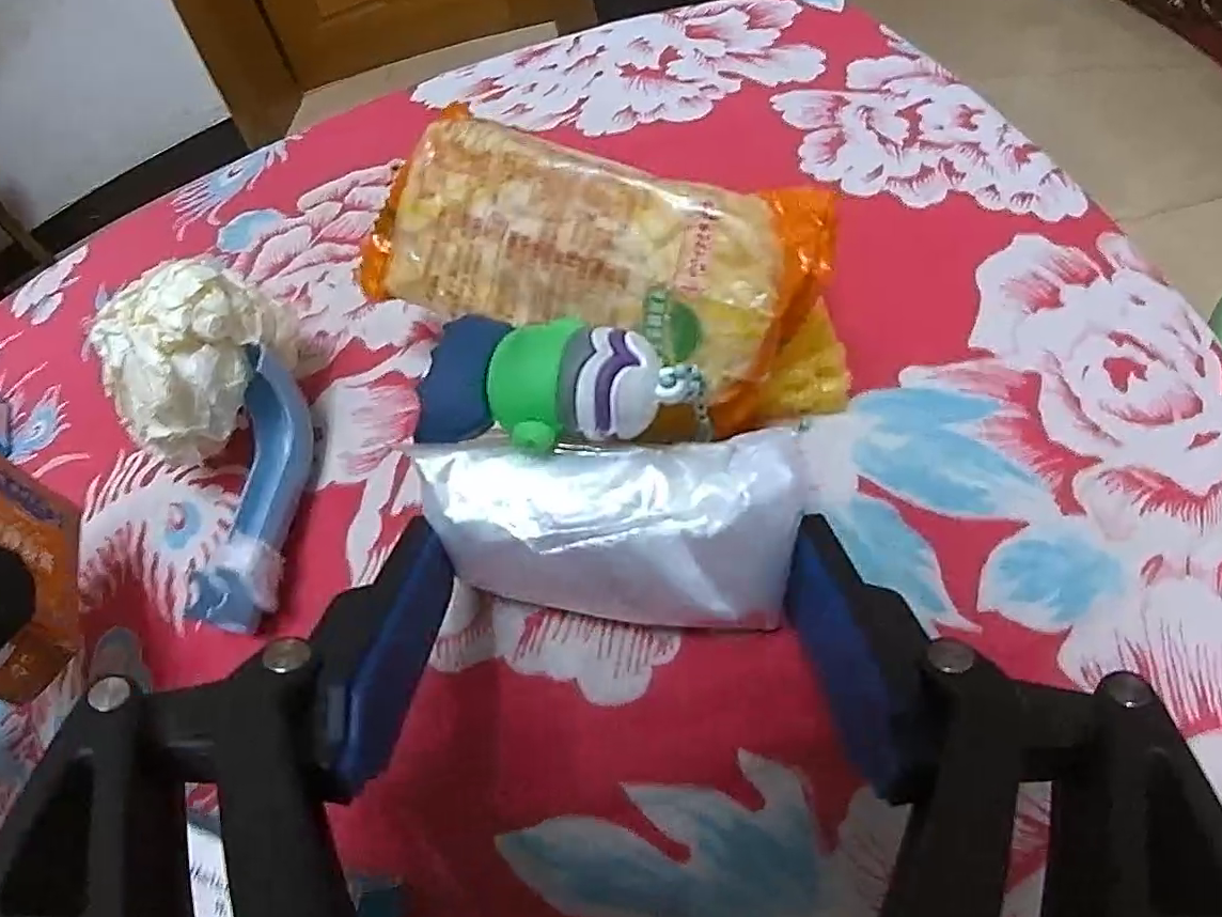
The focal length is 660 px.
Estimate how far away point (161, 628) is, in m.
0.14
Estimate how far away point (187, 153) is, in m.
1.49
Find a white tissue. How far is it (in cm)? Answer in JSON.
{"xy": [170, 339], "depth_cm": 13.6}
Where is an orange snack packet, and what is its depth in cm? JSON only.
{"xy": [496, 223], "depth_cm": 13.2}
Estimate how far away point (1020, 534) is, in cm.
11.5
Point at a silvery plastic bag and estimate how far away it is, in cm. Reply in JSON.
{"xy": [686, 532], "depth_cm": 10.3}
